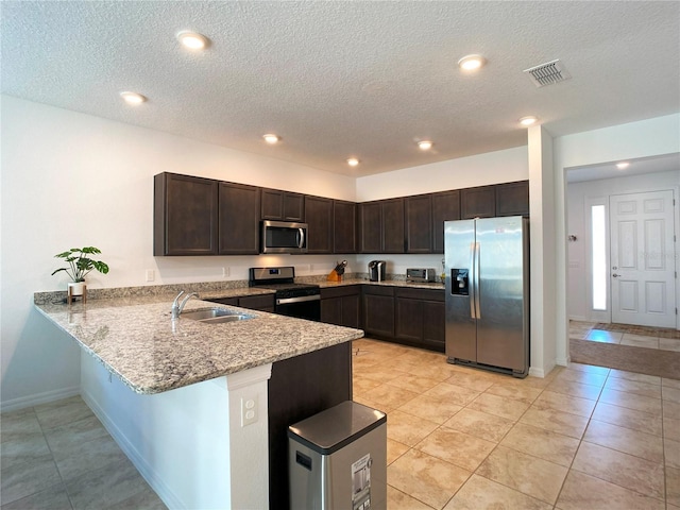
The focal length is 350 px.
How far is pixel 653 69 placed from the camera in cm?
258

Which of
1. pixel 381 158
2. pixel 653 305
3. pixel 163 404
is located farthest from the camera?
pixel 653 305

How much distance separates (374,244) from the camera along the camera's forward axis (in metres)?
5.55

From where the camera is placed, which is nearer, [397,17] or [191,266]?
[397,17]

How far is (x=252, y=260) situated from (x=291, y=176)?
1.37 m

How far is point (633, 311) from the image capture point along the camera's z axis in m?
6.05

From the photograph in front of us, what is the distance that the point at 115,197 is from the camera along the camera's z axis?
3.49 m

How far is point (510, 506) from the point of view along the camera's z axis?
5.99ft

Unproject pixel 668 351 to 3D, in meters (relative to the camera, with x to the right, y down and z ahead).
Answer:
(4.22, 1.23, 4.52)

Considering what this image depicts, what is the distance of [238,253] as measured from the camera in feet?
13.4

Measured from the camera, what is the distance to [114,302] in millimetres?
3156

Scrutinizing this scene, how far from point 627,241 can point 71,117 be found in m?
7.98

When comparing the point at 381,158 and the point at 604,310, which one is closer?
the point at 381,158

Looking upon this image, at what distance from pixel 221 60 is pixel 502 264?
3172 mm

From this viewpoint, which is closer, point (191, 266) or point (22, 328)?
point (22, 328)

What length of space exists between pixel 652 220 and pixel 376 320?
490 centimetres

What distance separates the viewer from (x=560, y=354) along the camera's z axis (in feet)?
13.2

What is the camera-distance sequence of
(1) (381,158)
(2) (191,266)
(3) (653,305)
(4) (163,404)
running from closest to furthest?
(4) (163,404), (2) (191,266), (1) (381,158), (3) (653,305)

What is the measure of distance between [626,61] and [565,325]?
2.72 m

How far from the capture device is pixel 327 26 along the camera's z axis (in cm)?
204

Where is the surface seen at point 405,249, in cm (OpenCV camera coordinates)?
(96, -9, 519)

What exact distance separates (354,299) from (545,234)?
8.56 feet

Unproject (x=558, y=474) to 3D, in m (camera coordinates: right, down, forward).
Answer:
(1.29, 1.29, 2.08)
